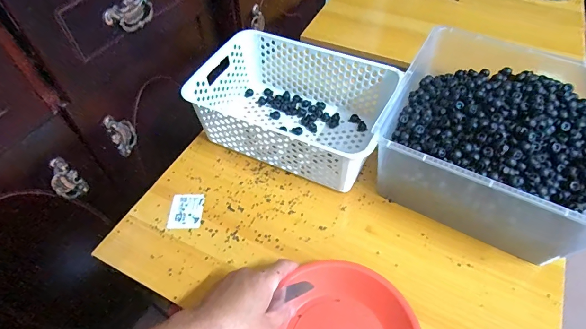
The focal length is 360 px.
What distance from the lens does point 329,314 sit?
447mm

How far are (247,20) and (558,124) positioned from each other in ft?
1.84

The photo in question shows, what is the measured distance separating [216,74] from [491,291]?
53.0 centimetres

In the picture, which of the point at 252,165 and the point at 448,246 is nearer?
the point at 448,246

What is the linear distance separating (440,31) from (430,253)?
366mm

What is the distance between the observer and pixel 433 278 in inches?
18.90

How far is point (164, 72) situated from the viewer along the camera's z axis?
2.079 feet

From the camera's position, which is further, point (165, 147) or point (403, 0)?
point (403, 0)

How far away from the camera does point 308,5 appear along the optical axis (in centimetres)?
90.9

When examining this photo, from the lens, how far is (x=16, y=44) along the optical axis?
0.42 meters

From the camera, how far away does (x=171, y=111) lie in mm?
679

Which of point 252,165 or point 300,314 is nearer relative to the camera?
point 300,314

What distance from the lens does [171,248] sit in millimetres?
510

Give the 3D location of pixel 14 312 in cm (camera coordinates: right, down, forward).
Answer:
(-40.1, 21.3, 51.1)

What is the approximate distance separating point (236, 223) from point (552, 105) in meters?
0.49

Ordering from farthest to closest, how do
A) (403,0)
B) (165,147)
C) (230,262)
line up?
(403,0), (165,147), (230,262)

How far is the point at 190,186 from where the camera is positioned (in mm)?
575

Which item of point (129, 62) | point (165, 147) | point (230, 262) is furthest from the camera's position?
point (165, 147)

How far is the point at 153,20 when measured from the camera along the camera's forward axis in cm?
55.3

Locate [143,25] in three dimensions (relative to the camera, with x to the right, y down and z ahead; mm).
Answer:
(-225, -209, 534)

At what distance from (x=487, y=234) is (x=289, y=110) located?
382mm

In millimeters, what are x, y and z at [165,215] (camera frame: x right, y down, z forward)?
(-195, 79, 543)

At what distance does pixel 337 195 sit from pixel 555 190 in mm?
290
